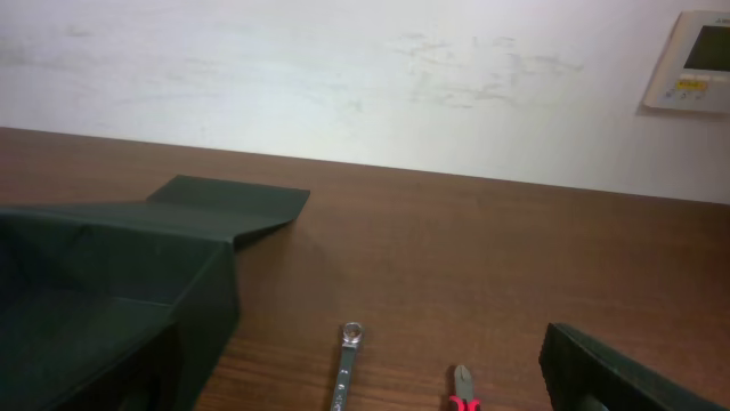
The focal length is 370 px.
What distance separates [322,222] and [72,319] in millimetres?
261

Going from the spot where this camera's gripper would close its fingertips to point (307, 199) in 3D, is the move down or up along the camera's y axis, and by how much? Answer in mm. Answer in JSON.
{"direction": "up", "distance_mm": 42}

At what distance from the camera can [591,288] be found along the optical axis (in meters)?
0.390

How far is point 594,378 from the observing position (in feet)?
0.241

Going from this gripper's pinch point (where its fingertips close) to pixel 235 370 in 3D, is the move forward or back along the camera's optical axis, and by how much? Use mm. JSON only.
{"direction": "forward", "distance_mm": 183}

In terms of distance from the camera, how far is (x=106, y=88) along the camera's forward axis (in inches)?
24.56

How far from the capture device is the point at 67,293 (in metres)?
0.328

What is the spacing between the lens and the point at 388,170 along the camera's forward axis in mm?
622

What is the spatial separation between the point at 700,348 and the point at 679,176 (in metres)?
0.370

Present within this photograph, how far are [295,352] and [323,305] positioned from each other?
2.18 inches

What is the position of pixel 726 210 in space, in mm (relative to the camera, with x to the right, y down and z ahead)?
(571, 10, 576)

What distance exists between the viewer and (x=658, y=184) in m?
0.591

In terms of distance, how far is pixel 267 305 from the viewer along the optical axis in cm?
33.8

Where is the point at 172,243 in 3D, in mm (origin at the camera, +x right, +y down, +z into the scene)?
(-149, 31, 290)

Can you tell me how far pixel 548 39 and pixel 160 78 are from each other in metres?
0.603

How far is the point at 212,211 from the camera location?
0.461 meters

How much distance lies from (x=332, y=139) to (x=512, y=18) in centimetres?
32.1

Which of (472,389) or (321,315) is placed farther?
(321,315)

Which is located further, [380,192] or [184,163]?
[184,163]

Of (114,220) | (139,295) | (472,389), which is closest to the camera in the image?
(472,389)

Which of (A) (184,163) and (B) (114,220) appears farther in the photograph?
(A) (184,163)

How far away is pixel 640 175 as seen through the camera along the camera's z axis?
1.933 ft

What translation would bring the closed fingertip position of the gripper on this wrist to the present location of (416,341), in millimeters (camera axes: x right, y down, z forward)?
(47, 82, 218)

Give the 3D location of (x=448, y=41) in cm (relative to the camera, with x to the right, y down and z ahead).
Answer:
(12.7, -23.6, 53.5)

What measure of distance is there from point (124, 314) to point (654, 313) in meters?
0.494

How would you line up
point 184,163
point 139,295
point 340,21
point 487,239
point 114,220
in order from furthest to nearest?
point 184,163 > point 340,21 > point 487,239 > point 139,295 > point 114,220

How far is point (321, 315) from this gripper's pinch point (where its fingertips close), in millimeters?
248
